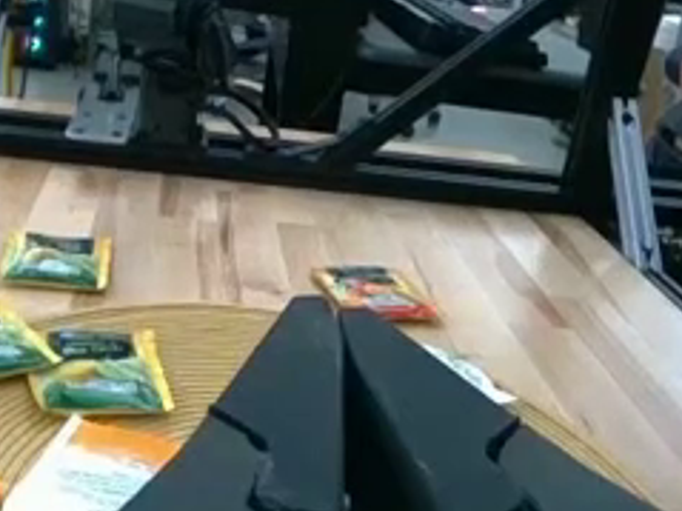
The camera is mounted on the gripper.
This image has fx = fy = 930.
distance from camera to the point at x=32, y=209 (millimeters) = 649
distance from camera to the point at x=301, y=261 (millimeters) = 640
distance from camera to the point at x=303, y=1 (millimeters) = 1108
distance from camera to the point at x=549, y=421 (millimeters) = 498
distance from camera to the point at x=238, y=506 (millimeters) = 62
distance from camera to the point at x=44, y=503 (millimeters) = 346
